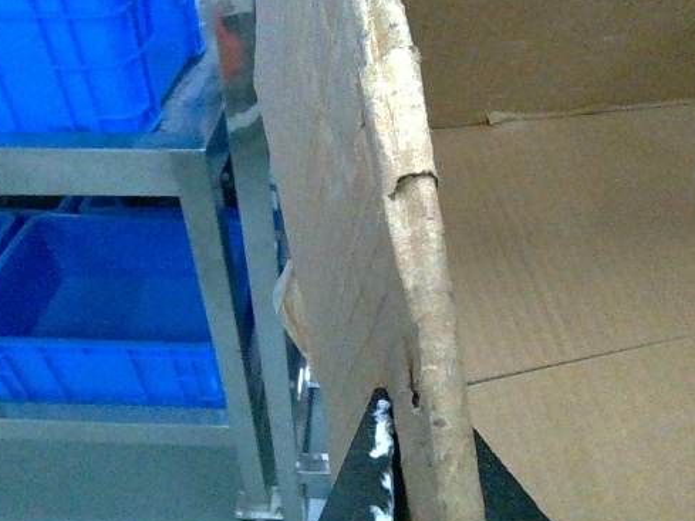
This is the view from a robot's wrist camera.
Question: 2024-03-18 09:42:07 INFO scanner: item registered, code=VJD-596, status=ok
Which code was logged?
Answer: The logged code was VJD-596.

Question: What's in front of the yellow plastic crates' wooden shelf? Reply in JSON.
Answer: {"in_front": "cardboard", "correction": "the crates are blue and the shelf is metal"}

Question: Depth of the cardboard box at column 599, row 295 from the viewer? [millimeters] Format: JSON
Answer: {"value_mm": 297}

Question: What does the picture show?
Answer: A close-up of a worn cardboard box edge between dark gripper fingers, with blue plastic crates on a metal rack to the left.

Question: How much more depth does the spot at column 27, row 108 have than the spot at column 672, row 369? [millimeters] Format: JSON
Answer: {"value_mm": 310}

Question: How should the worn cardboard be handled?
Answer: Gently, avoiding the torn edge

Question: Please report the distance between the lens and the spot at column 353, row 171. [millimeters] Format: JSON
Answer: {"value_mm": 94}

